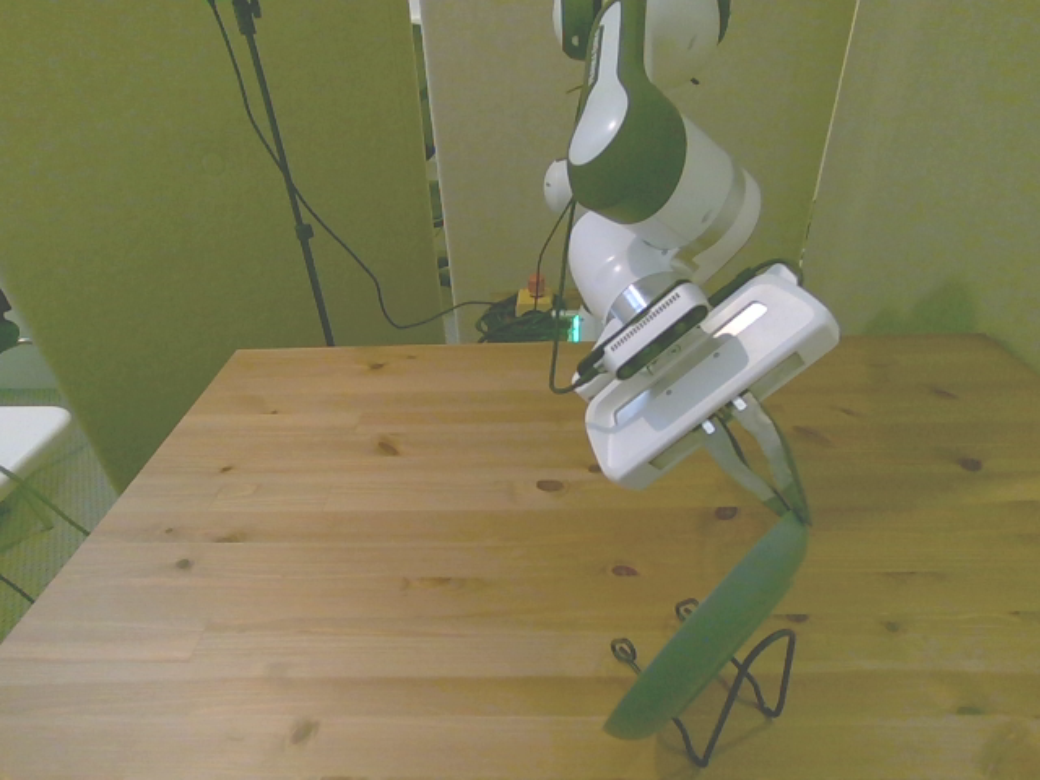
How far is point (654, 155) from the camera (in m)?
0.440
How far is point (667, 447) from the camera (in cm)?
47.1
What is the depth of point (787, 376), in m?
0.456
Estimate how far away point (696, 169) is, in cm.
46.3
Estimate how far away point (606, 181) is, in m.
0.457
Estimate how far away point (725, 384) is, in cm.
45.2
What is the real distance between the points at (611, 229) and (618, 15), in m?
0.179
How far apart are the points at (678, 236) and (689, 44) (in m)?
0.219
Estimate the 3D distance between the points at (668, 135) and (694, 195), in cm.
5.4
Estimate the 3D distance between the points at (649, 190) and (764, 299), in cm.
11.6
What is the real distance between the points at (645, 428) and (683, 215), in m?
0.166
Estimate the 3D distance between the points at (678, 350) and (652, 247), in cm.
10.9
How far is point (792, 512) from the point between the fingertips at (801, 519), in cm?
0.7
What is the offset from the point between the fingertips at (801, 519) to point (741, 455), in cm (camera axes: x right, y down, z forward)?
-2.8, -3.7, 3.1
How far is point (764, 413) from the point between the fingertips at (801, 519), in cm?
7.8
